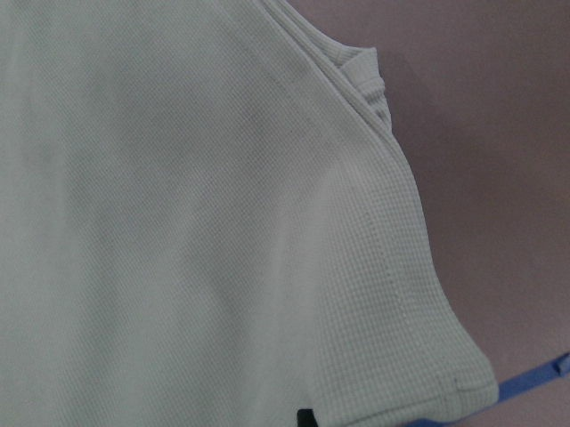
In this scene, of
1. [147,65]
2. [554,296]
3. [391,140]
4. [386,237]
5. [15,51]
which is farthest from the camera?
[15,51]

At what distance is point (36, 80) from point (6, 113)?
32 millimetres

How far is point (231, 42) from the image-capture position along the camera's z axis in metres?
0.236

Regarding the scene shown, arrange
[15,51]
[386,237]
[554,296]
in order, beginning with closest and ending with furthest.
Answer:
1. [386,237]
2. [554,296]
3. [15,51]

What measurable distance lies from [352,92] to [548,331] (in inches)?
6.57

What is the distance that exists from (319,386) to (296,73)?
0.157 m

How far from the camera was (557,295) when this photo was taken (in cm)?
22.1

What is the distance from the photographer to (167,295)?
0.236 metres

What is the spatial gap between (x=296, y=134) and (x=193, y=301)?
0.109 m

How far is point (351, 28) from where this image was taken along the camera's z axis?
9.15 inches

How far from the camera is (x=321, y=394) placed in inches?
5.79

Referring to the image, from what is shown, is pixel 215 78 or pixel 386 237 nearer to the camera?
pixel 386 237

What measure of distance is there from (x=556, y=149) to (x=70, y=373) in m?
0.299

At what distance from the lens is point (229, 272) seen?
0.754ft

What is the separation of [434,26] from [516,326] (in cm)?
17.0

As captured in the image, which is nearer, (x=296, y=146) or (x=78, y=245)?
(x=296, y=146)

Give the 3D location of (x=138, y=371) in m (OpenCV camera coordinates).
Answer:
(-0.084, 0.091, 0.234)

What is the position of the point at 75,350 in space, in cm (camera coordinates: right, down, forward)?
(-12.5, 8.2, 24.4)

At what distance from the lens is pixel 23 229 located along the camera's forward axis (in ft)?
0.882

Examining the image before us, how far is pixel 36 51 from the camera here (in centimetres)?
26.7

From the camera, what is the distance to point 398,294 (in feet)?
0.537

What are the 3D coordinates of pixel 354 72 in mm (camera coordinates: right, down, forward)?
(38, -78, 229)

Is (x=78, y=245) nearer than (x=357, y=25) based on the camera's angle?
No
